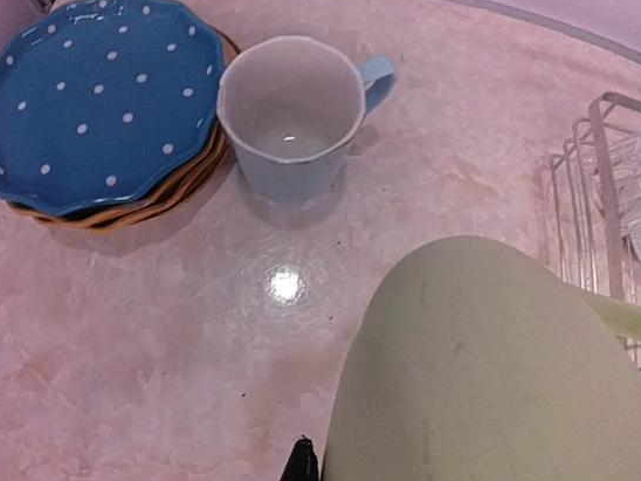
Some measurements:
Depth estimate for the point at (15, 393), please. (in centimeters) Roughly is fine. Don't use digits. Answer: twenty-seven centimetres
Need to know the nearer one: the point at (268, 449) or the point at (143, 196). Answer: the point at (143, 196)
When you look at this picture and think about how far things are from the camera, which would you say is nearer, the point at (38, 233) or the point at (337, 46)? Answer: the point at (38, 233)
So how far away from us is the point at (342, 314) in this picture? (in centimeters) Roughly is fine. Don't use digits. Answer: thirty centimetres
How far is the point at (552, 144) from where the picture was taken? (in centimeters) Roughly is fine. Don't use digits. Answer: thirty-five centimetres
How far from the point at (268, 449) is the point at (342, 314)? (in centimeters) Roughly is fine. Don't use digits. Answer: twelve centimetres
